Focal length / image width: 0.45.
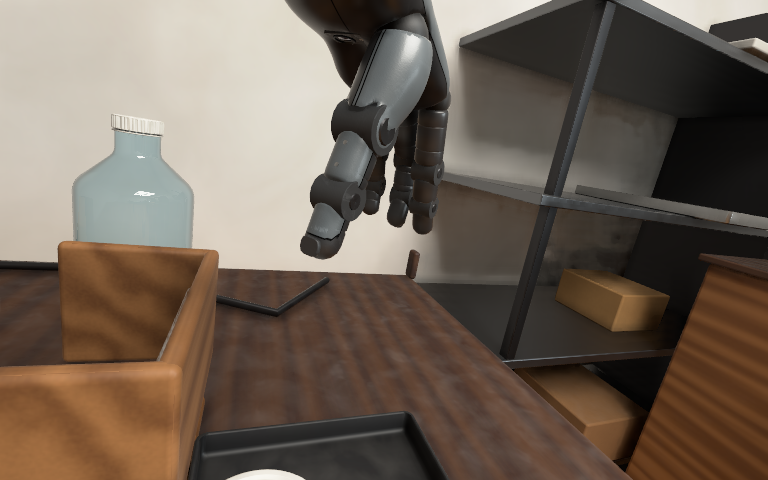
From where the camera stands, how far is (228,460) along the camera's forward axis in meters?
0.37

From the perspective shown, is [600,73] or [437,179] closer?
[437,179]

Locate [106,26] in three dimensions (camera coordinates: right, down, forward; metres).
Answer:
(-0.668, -0.514, 0.866)

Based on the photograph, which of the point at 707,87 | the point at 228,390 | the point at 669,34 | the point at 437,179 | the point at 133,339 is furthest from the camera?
the point at 707,87

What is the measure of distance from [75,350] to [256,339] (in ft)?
0.84

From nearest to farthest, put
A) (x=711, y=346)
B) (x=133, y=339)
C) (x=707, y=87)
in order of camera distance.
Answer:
1. (x=133, y=339)
2. (x=711, y=346)
3. (x=707, y=87)

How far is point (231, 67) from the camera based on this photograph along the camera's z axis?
0.98 m

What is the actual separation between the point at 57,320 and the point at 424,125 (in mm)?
652

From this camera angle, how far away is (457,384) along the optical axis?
22.43 inches

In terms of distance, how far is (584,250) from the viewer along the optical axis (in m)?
1.66

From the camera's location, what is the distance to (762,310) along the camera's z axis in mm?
902

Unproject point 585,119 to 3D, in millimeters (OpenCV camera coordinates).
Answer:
(811, -485, 1448)

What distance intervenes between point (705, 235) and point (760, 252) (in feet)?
0.60

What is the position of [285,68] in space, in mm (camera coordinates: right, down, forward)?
(-280, -488, 1024)

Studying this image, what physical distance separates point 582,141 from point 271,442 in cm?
156.1

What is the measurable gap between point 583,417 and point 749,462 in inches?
15.00

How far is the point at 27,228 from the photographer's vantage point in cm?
92.3

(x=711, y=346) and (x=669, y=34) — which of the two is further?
(x=711, y=346)

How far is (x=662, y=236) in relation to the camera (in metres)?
1.66

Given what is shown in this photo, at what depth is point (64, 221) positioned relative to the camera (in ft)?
3.10

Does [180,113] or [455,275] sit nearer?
[180,113]

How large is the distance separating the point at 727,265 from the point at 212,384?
1.24 m

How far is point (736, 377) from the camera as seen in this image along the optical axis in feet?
3.08
